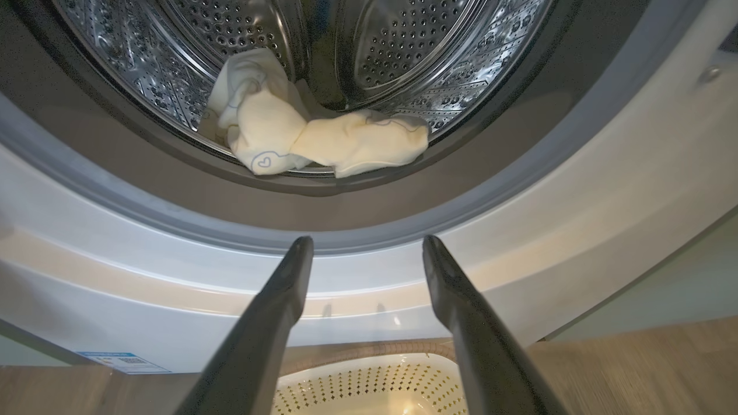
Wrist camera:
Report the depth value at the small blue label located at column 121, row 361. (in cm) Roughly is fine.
About 33cm

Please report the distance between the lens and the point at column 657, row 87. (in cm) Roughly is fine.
About 13cm

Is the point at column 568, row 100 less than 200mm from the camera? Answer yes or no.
Yes

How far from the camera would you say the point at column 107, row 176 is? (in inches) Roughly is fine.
About 6in

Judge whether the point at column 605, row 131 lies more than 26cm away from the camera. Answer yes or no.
No

